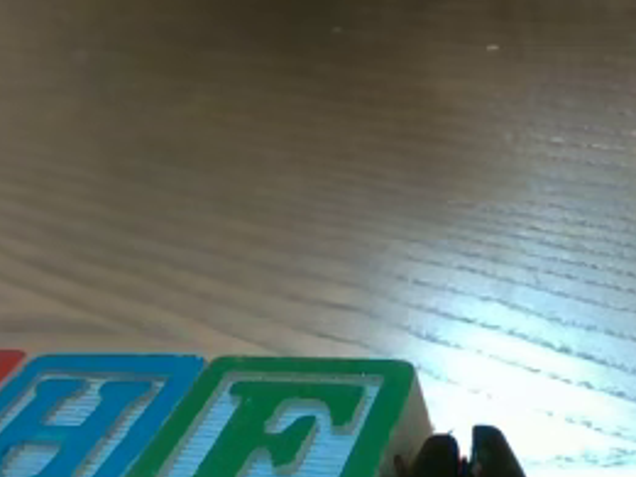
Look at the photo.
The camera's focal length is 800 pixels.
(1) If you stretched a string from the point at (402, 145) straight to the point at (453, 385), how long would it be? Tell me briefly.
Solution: My estimate is 76 millimetres.
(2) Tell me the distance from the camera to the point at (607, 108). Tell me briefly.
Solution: It's about 211 millimetres away.
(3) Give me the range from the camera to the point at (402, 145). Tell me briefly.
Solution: Close to 241 millimetres.
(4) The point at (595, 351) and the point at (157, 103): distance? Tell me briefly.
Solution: Somewhere around 166 millimetres.
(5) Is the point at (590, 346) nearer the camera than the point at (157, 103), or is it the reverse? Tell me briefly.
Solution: That's the point at (590, 346).
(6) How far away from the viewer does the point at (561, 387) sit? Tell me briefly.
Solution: Approximately 231 millimetres.
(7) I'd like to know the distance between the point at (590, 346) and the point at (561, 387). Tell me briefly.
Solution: Just about 16 millimetres.
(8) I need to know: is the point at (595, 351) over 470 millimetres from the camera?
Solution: nope
